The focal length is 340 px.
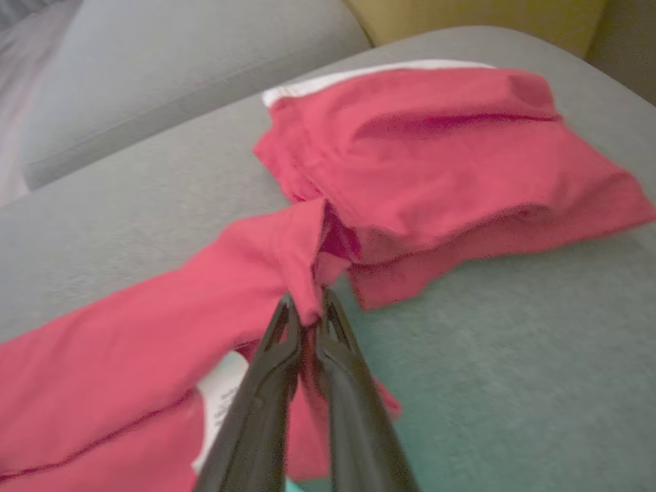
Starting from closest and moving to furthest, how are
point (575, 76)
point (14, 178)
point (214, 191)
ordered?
point (214, 191), point (575, 76), point (14, 178)

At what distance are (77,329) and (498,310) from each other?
0.717 feet

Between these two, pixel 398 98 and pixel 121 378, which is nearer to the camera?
pixel 121 378

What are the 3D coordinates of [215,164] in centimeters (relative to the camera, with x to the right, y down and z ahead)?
(-8.9, -6.5, 26.7)

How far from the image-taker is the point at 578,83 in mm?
271

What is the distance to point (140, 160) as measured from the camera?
302mm

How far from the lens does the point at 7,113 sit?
1.491m

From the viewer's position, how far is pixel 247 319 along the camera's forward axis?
0.493ft

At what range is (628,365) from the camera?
145mm

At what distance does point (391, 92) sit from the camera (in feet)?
0.673

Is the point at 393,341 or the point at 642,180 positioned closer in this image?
the point at 393,341

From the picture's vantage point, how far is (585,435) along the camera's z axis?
133 mm

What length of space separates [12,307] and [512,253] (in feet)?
1.055

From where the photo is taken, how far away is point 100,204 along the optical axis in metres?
0.268

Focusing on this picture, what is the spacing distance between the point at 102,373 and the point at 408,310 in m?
0.156

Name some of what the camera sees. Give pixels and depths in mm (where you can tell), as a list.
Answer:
- garment [139,335]: 161 mm
- white care label [225,396]

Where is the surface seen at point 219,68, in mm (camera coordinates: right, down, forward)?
(-141, -231, 445)

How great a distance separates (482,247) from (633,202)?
0.218 feet
